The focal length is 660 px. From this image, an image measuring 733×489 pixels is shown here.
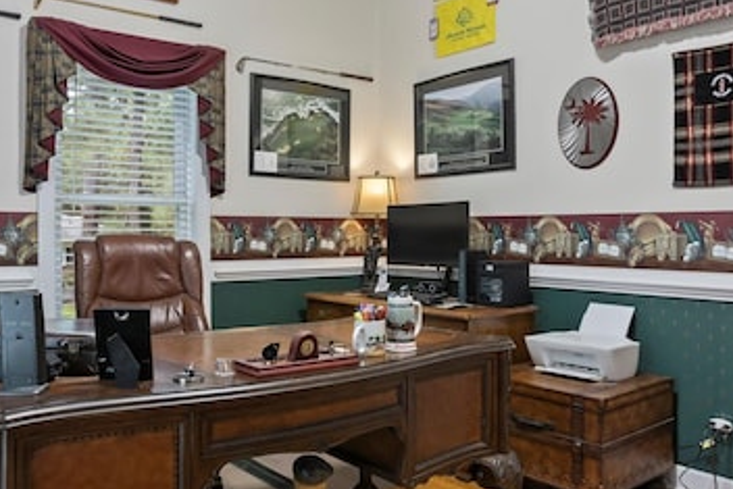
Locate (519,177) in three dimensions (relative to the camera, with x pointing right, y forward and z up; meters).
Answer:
(0.88, 3.92, 0.39)

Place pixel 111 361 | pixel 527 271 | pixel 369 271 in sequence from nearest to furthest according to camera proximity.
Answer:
pixel 111 361, pixel 527 271, pixel 369 271

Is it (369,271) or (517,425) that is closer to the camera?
(517,425)

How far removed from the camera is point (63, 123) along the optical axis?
3.44 meters

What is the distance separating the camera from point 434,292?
3.87 m

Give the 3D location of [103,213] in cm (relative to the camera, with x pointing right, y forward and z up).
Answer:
(-151, 366, 18)

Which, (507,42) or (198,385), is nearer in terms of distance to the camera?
(198,385)

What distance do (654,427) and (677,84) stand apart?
1598 millimetres

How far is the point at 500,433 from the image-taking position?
2.36 metres

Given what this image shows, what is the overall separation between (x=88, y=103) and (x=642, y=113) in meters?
2.92

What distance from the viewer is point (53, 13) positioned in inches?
134

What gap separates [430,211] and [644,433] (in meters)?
1.68

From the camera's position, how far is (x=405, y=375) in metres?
2.00

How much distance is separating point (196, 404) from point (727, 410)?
2.55 meters

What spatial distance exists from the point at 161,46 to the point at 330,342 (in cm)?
241

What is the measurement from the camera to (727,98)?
120 inches

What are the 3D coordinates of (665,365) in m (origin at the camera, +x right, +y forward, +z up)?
(1.42, 3.28, -0.58)

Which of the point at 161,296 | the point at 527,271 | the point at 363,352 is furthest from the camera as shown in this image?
the point at 527,271

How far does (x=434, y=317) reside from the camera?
3534 millimetres

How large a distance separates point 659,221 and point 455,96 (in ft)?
5.05

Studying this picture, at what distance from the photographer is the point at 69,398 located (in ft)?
4.59

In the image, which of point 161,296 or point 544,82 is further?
point 544,82

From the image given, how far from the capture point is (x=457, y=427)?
2215mm
